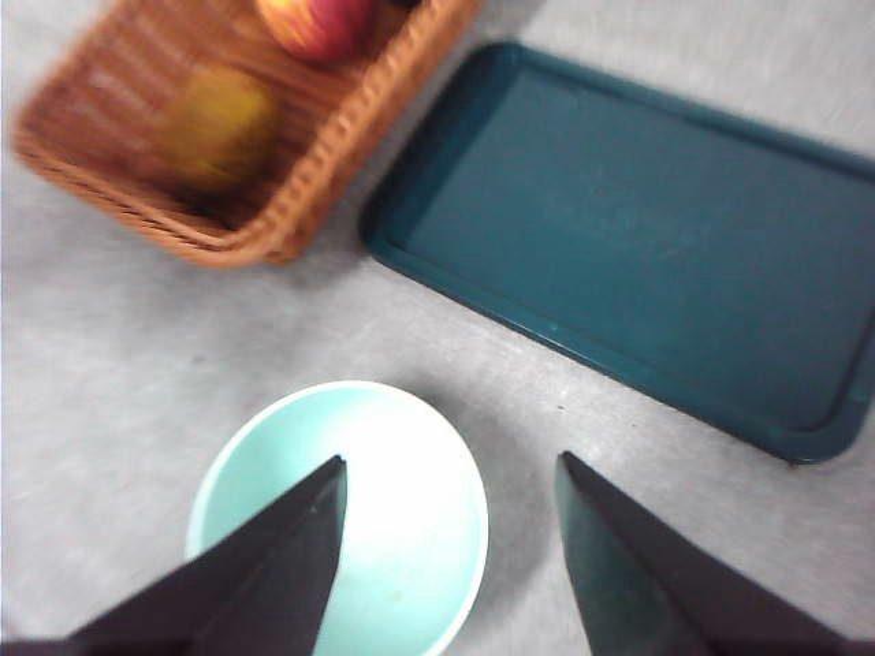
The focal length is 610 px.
Prompt: Vertically, in the tool's frame, how far is it from the tool tip's line to the bowl @ (406, 526)? Reply in plain English.
Response: You need 12.1 centimetres down.

Prompt: What depth does the camera see the wicker basket @ (130, 166) at? Reply in plain English.
Response: Roughly 38.6 centimetres.

Prompt: The dark teal flat plate @ (629, 231): lateral and vertical shift needed to align the TCP? Reply in plain English.
Response: Move the gripper 9.5 centimetres right and 0.1 centimetres up.

Prompt: I want to know the distance between the gripper fingertips and the yellow-brown fruit @ (220, 125). Reply in plain English.
Response: Distance is 28.1 centimetres.

Prompt: wrist cam says up or down from the gripper's centerline for the wicker basket @ (130, 166)? Reply in plain English.
Response: I'd say up.

Prompt: If the end effector travels 9 centimetres straight along where it's pointed, does it stop short of the bowl @ (406, 526)? (Y/N)
Response: Y

Prompt: what's the side-to-side gap from the fingers to the wicker basket @ (130, 166)
Reply in plain English.
Response: Roughly 19.8 centimetres left.

